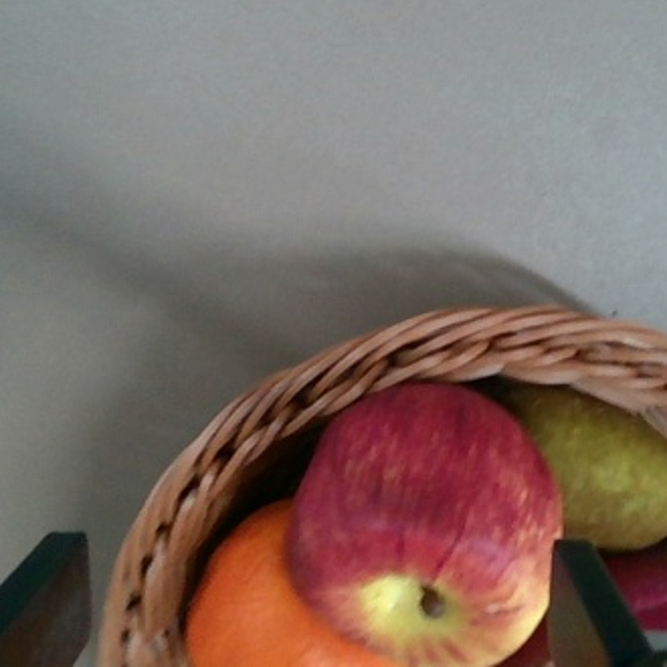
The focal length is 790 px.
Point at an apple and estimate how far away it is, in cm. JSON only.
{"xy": [425, 530], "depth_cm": 17.9}
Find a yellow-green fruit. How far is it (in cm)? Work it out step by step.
Location: (621, 475)
Opposite edges: (573, 391), (647, 544)
Span in the image = sqrt((647 - 573)**2 + (544 - 391)**2) = 170 px
Physical span ~ 5.1 cm
Distance = focal length * physical span / span in the image = 790 * 5.1 / 170 = 23.7 cm
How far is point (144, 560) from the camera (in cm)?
23.2
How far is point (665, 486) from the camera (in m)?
0.233
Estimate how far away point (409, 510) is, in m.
0.180
